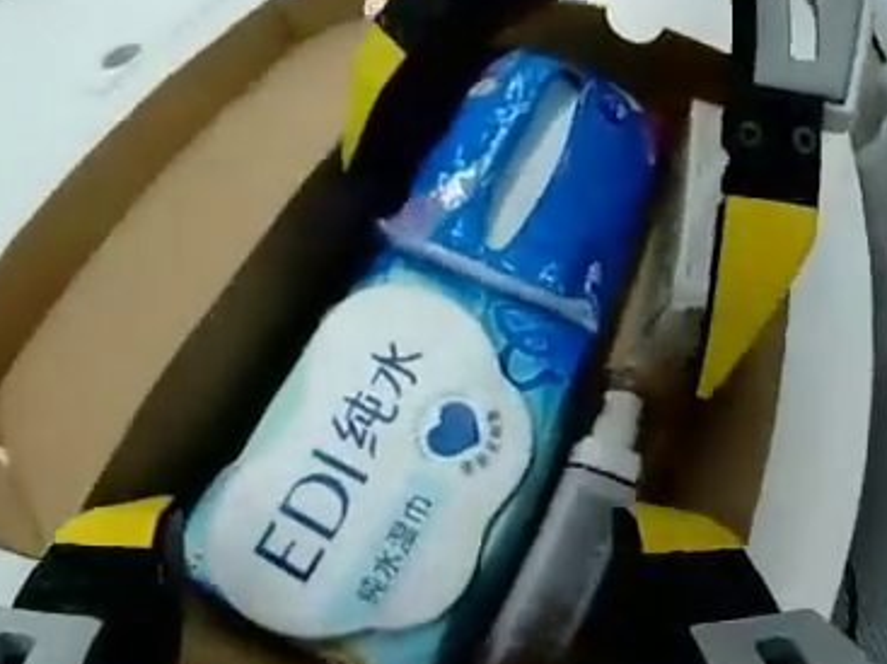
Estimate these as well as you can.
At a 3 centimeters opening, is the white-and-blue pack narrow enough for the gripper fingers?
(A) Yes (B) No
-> B
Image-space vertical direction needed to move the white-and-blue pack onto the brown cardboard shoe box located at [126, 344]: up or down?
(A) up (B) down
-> A
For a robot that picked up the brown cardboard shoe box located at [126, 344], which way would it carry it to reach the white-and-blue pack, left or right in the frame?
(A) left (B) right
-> B
